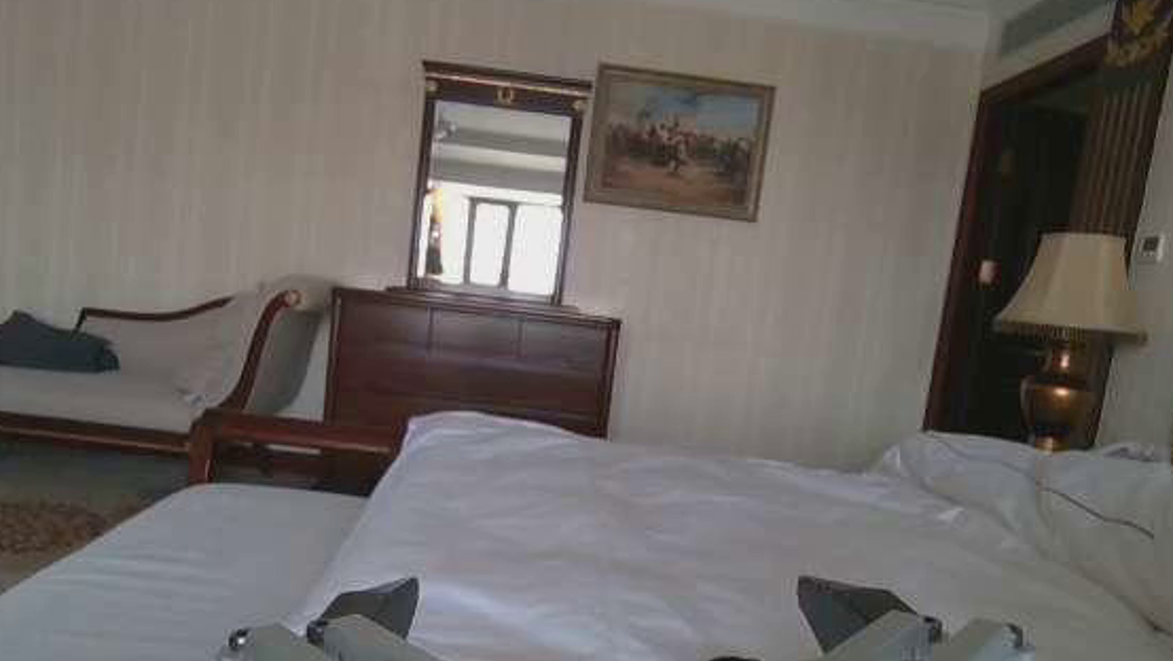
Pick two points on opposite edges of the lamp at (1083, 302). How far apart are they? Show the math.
Real size ≈ 57.6 cm
Edges: (1023, 407), (1121, 238)
Size in the image = √((1121 − 1023)² + (407 − 238)²) = 195 px
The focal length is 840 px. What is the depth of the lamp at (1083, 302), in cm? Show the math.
Depth = focal length × real size ÷ size in the image = 840 × 57.6 ÷ 195 = 248.1 cm
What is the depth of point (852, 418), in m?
3.903
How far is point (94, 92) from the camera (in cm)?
354.3
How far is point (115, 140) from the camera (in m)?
3.571
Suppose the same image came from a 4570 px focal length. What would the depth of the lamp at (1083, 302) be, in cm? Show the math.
Depth = focal length × real size ÷ size in the image = 4570 × 57.6 ÷ 195 = 1349.9 cm
